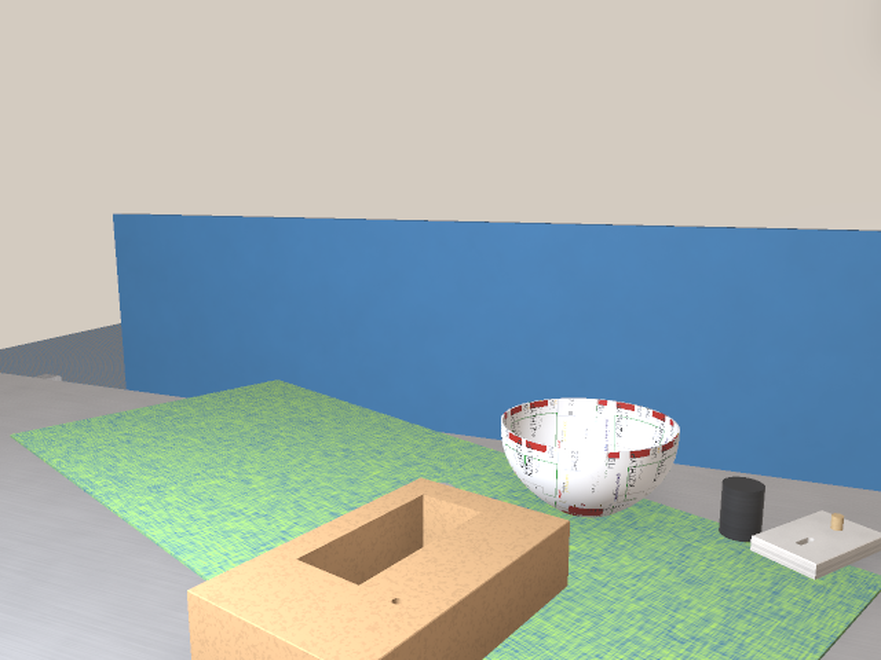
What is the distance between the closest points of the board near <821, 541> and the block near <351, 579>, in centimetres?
14.0 centimeters
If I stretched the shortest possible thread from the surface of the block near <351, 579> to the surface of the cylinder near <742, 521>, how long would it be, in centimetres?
13.9 centimeters
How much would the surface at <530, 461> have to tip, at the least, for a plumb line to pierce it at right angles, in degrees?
80 deg
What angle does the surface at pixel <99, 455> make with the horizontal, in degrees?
0 deg
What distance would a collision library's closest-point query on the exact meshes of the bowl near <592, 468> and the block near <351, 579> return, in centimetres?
5.6 centimeters
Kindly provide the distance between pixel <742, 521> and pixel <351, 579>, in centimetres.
27.2 centimeters
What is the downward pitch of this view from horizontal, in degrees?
11 deg
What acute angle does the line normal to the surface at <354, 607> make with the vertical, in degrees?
0 deg
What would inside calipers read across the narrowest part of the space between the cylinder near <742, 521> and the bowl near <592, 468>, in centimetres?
3.5 centimeters
